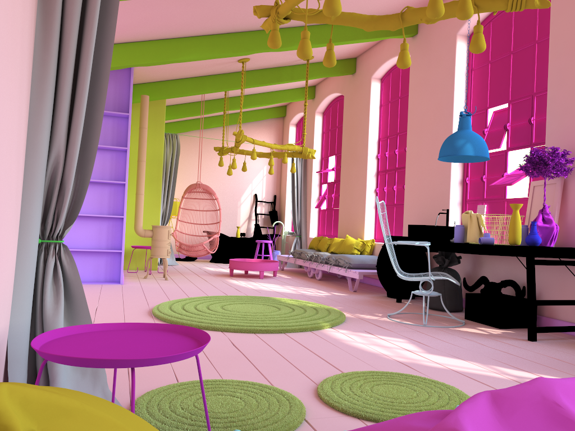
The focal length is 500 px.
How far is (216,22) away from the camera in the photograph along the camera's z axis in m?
5.98

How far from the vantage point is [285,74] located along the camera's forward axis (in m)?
8.85

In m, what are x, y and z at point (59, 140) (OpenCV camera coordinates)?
(-1.08, -0.38, 2.36)

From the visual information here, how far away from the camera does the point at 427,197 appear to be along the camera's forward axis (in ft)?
22.8

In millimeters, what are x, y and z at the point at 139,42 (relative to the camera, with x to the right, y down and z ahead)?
(-1813, -2186, 6101)

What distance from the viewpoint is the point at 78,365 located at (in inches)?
58.5

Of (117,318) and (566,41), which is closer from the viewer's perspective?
(117,318)

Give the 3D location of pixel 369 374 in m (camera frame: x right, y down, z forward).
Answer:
(0.48, 0.90, 2.93)

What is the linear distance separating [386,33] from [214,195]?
3965 mm

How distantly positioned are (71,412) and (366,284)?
310 inches

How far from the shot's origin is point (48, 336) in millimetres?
1782

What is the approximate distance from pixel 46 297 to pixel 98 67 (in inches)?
45.5

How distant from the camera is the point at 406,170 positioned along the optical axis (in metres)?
7.50

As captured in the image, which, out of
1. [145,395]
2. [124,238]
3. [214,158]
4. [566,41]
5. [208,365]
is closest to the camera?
[145,395]

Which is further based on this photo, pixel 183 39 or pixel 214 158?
pixel 214 158

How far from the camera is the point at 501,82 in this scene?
6012 mm

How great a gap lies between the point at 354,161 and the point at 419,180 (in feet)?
7.16

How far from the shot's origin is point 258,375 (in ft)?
9.61

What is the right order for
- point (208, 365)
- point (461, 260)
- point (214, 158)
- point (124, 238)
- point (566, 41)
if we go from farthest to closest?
point (214, 158) > point (124, 238) > point (461, 260) > point (566, 41) > point (208, 365)

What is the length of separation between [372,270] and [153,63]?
4198 mm

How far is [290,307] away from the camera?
519 centimetres

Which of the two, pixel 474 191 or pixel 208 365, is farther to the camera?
pixel 474 191

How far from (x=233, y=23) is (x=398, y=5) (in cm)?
232
